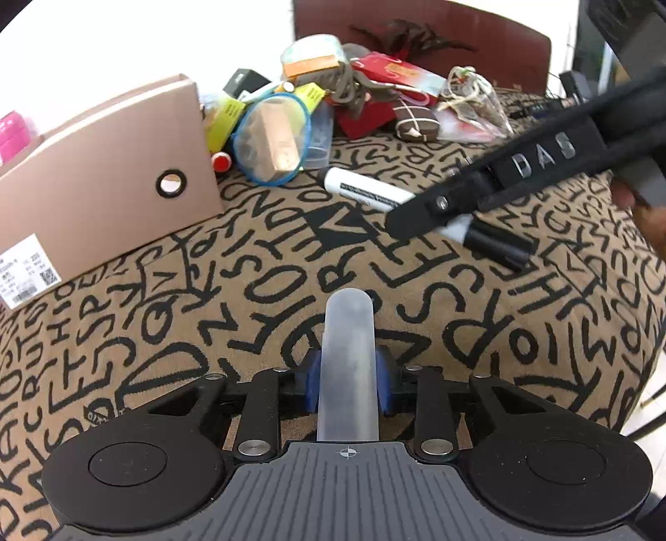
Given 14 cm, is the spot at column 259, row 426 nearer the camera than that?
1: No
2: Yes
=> 2: Yes
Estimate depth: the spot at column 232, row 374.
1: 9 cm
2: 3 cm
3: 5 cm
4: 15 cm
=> 4: 15 cm
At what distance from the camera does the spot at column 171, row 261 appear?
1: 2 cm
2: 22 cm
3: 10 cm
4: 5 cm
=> 2: 22 cm
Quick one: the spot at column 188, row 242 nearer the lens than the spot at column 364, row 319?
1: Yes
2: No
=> 2: No
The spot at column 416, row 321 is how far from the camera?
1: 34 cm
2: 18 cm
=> 2: 18 cm
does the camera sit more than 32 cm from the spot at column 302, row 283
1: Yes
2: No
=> 2: No
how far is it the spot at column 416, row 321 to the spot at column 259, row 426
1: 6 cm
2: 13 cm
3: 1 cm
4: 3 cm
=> 2: 13 cm
